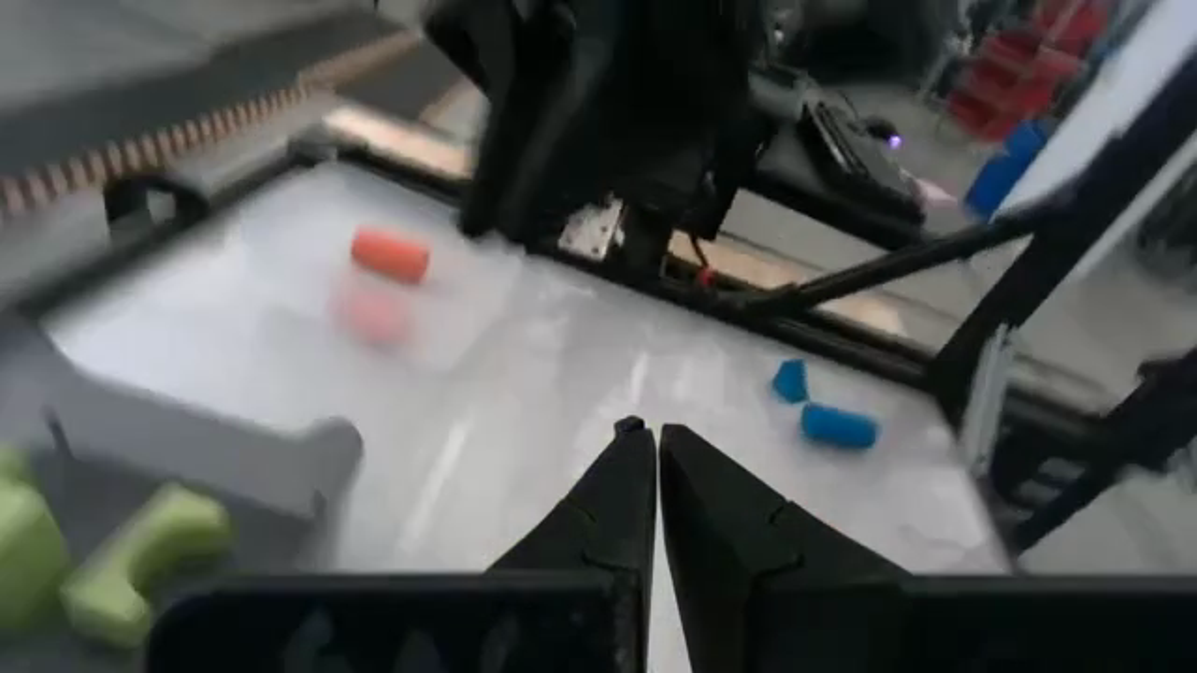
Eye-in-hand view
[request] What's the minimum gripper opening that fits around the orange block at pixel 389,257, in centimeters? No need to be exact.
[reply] A grasp on the orange block at pixel 389,257 requires a jaw opening of about 4 centimeters.
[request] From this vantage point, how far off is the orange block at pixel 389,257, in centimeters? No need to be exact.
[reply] The estimated depth of the orange block at pixel 389,257 from the camera is 51 centimeters.
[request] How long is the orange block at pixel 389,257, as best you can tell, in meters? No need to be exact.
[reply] Physically, the orange block at pixel 389,257 is about 0.07 meters in length.
